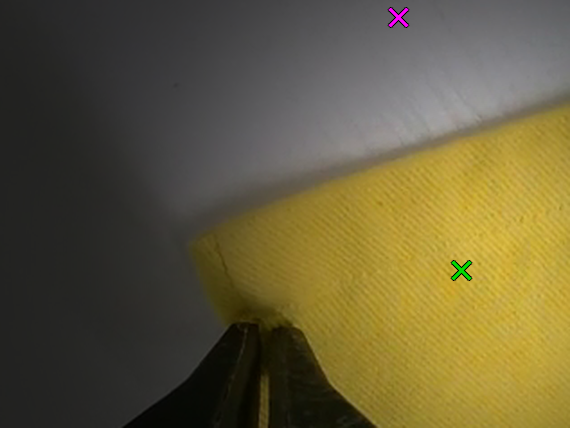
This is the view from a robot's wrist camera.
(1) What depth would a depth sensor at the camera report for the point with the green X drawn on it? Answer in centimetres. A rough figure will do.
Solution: 15 cm.
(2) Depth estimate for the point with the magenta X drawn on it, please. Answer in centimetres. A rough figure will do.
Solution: About 15 cm.
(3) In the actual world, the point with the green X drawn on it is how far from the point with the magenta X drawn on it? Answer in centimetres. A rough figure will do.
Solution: ~6 cm
